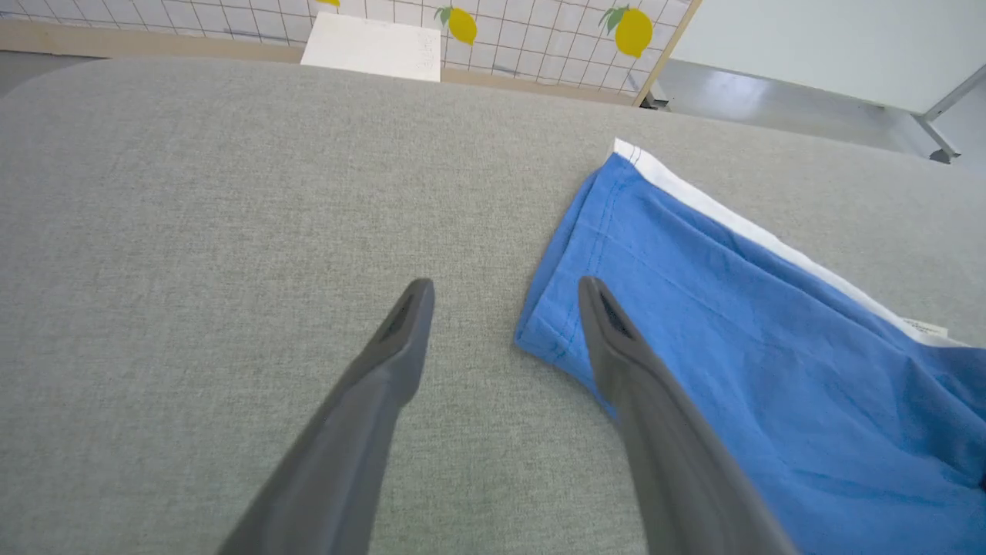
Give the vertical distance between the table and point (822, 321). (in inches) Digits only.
0.7

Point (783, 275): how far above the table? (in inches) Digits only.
0.6

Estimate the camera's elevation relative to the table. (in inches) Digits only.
6.6

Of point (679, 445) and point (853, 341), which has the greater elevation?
point (679, 445)

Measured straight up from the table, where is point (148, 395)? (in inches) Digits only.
0.0

